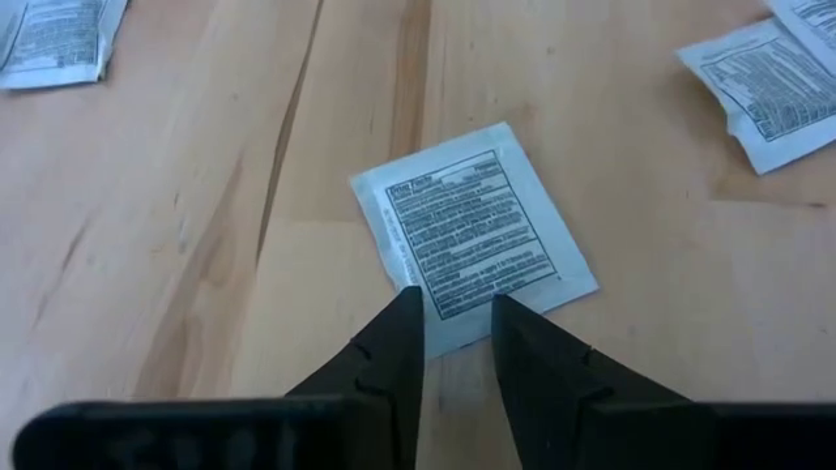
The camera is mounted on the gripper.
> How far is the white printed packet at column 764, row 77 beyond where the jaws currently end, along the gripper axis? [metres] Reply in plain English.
Approx. 0.054m.
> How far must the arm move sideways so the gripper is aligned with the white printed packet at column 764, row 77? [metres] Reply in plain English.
0.104m right, more or less.
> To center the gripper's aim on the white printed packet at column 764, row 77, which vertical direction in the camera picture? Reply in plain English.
Go up to aim at the white printed packet at column 764, row 77.
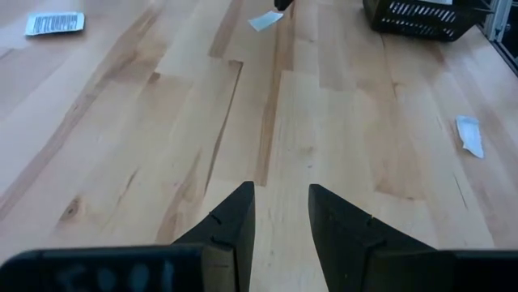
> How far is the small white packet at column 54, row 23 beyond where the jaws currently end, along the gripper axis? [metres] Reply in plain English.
Approx. 0.229m.
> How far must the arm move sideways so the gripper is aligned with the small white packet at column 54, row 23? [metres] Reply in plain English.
0.247m left, more or less.
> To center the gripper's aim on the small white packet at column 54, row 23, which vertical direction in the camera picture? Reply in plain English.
Go up to aim at the small white packet at column 54, row 23.
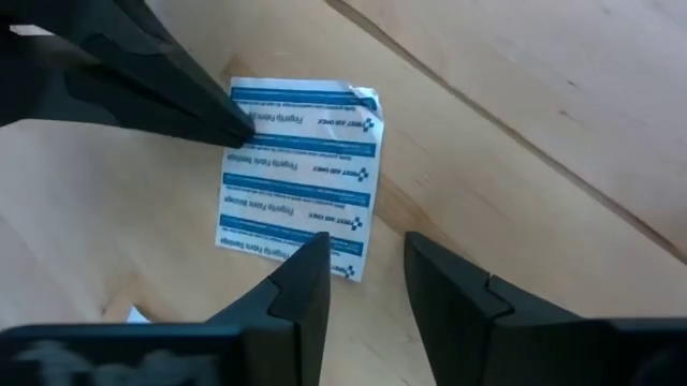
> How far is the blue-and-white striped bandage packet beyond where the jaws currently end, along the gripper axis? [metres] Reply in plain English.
Approx. 0.017m.
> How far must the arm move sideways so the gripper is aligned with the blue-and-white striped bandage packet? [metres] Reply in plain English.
0.024m left, more or less.
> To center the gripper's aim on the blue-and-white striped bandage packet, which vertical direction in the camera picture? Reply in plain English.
Go up to aim at the blue-and-white striped bandage packet.
